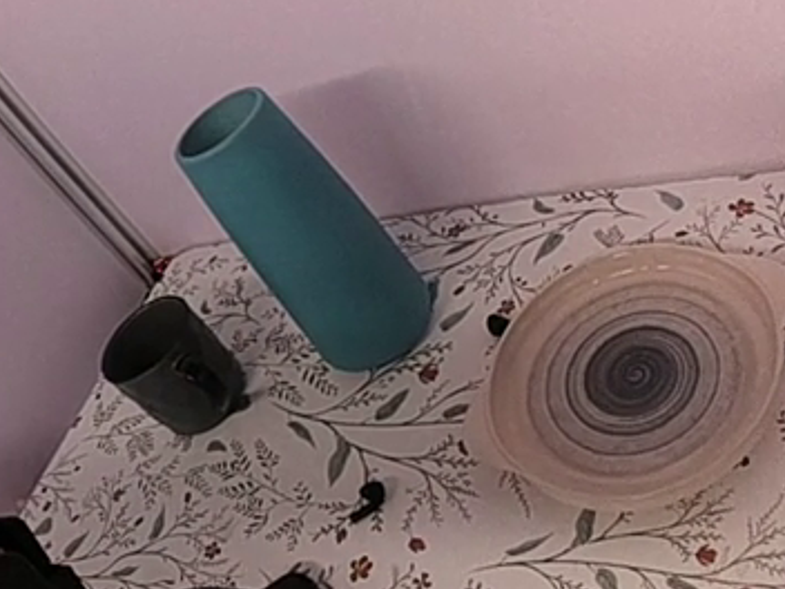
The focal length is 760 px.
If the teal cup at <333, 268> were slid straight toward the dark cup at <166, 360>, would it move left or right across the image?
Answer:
left
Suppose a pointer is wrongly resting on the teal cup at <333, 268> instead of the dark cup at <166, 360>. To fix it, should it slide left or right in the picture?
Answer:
left
